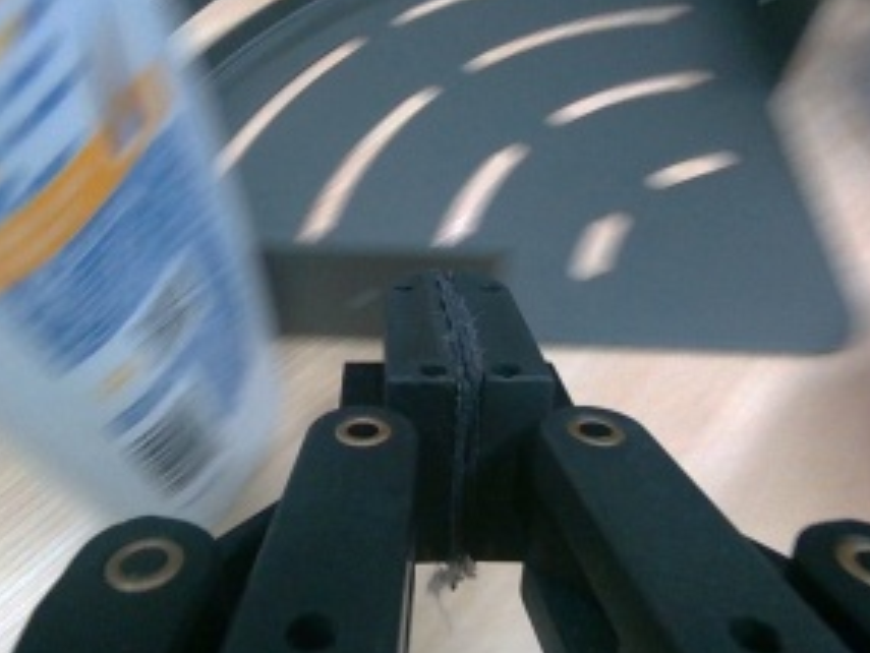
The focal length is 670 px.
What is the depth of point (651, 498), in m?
0.06
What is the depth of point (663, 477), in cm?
6.6
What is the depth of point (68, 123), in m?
0.08
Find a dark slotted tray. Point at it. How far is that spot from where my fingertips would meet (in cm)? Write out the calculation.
Where the fingertips would meet: pixel (435, 350), depth ≈ 11.4 cm
Dark slotted tray: pixel (569, 163), depth ≈ 21.3 cm
Ahead = object depth - fingertip depth = 21.3 - 11.4 = 9.9 cm
Right of the fingertips ≈ 5.2 cm
Down from the fingertips ≈ -5.3 cm
Distance = √(ahead² + right² + down²) = √(9.9² + 5.2² + (-5.3)²) = 12.4 cm
